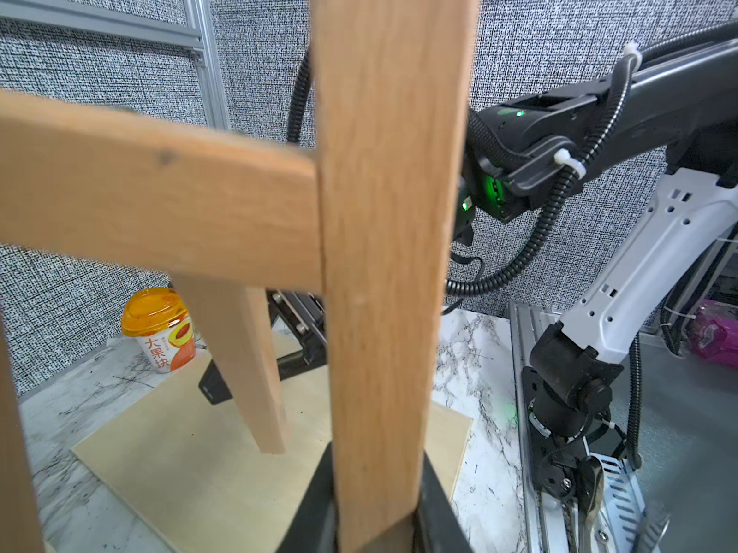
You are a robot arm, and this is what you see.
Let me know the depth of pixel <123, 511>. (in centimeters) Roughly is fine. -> ~33 centimeters
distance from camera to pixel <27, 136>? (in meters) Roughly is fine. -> ~0.04 meters
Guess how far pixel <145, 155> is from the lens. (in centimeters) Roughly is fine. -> ~4 centimeters
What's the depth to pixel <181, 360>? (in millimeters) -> ~500 millimeters
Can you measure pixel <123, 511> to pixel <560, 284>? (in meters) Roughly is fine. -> ~0.77 meters
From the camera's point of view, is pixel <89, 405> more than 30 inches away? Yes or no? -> no
